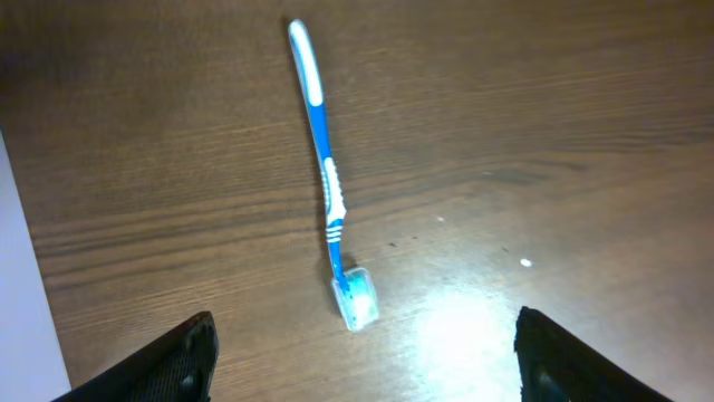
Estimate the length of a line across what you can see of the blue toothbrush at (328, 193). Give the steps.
Actual size: about 18.3 cm
Endpoints: (289, 38), (363, 326)
Size in pixels = sqrt((363 - 289)^2 + (326 - 38)^2) = 297 px
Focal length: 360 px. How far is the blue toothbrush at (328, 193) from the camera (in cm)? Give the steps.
Distance from the camera = focal length * actual size / size in pixels = 360 * 18.3 / 297 = 22.2 cm
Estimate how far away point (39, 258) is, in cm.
19.8
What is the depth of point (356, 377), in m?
0.247
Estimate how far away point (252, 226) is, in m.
0.222
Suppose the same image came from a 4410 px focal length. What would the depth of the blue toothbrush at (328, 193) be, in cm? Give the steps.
Distance from the camera = focal length * actual size / size in pixels = 4410 * 18.3 / 297 = 271.7 cm
